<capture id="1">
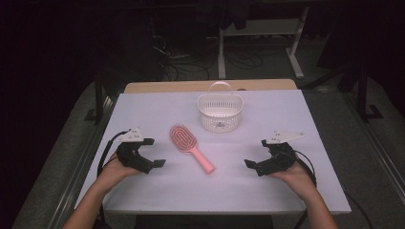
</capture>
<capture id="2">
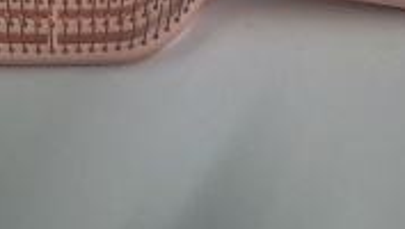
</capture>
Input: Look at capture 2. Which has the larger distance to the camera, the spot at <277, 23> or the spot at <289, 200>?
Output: spot at <277, 23>
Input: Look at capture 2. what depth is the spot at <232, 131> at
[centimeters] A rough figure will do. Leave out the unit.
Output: 18
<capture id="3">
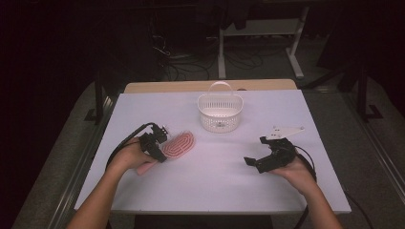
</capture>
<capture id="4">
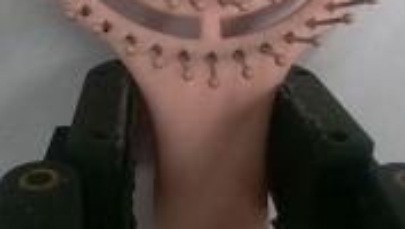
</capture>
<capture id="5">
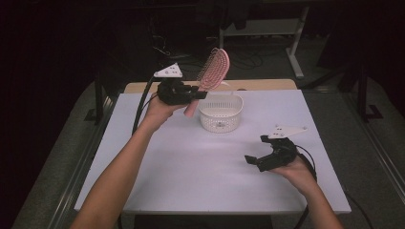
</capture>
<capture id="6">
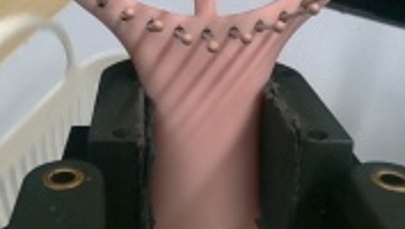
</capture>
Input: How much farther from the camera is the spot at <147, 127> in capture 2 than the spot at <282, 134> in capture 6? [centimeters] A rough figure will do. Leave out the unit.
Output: 9
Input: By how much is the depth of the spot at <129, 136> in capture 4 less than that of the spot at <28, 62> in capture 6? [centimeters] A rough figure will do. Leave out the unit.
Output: 34
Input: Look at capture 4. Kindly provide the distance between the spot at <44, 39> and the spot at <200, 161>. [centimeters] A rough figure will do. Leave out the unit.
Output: 5
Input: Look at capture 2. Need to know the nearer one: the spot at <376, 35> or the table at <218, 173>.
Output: table at <218, 173>
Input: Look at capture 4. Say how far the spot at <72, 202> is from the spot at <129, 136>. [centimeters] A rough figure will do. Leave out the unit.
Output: 2
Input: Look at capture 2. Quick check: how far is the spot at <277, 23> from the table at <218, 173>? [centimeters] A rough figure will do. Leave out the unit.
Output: 8
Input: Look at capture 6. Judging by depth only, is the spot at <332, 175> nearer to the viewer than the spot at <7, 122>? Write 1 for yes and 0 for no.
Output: 1
